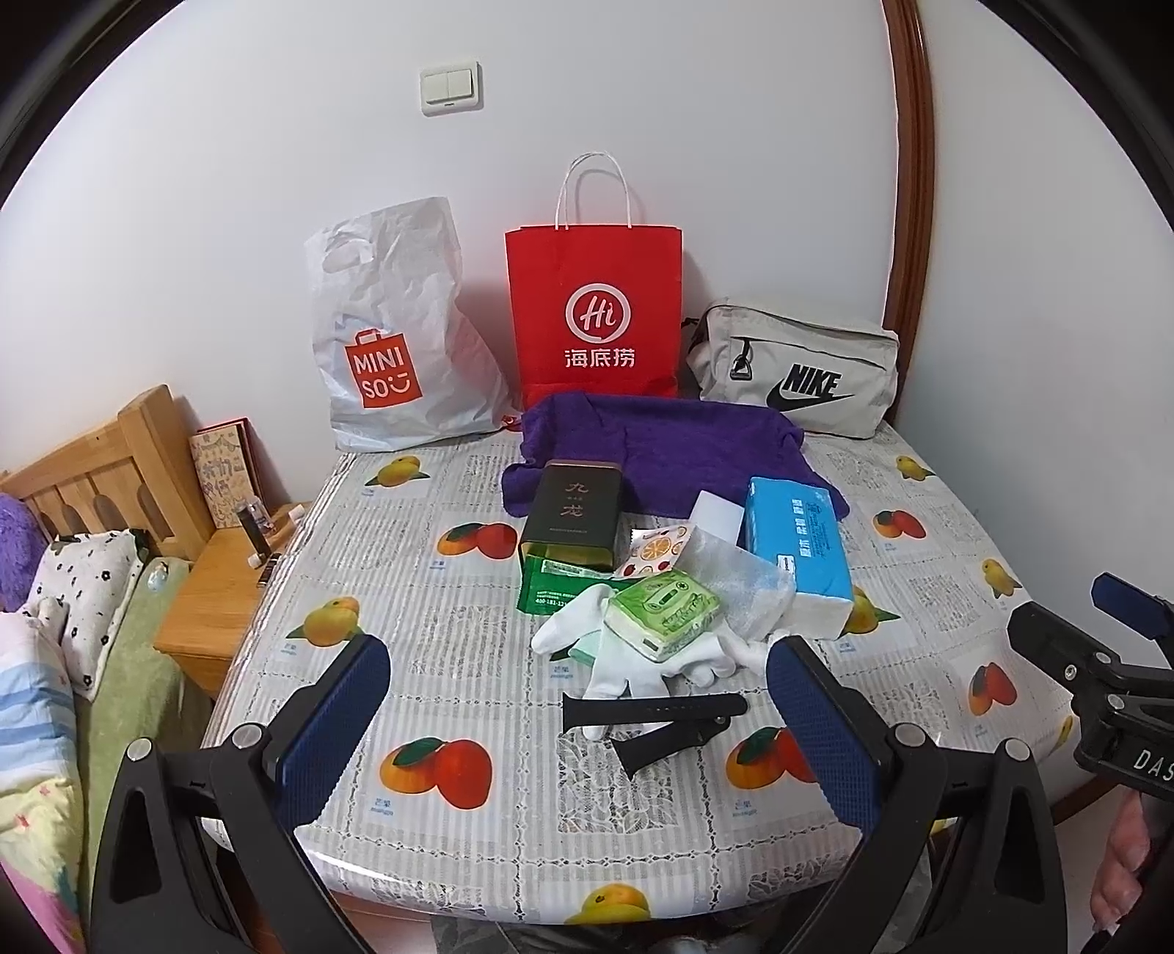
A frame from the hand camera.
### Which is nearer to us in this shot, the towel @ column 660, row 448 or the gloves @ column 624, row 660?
The gloves.

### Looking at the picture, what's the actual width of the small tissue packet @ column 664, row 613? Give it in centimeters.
6.3 centimeters.

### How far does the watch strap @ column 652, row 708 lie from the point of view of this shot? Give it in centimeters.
29.1 centimeters.

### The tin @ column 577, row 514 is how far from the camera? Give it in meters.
0.385 meters.

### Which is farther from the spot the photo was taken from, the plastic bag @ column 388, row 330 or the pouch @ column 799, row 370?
The pouch.

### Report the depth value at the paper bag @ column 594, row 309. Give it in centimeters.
55.1 centimeters.

